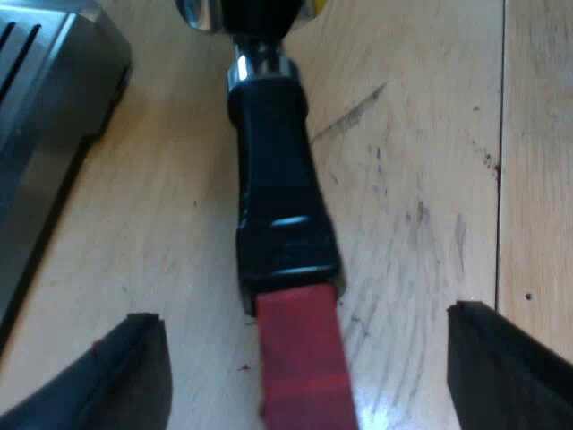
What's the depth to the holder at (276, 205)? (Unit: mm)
150
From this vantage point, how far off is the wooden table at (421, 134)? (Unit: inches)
13.5
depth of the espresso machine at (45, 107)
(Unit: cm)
28.8
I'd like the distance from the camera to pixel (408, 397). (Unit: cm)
26.7
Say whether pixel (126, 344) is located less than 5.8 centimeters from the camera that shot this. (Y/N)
N.
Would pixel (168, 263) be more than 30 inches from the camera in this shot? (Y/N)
N.
